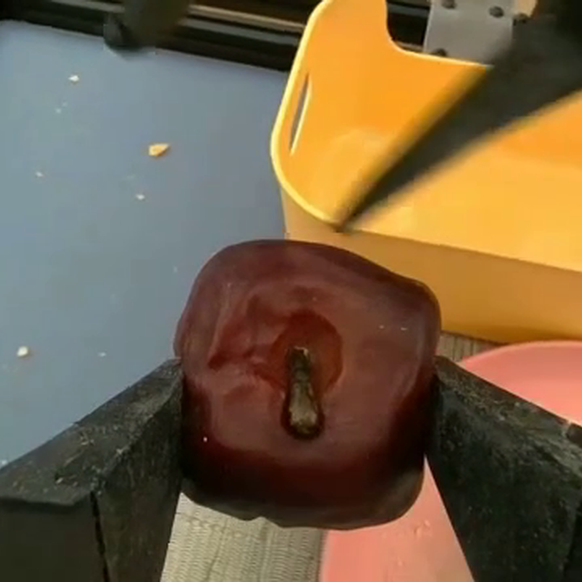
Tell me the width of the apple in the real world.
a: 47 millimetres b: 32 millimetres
a
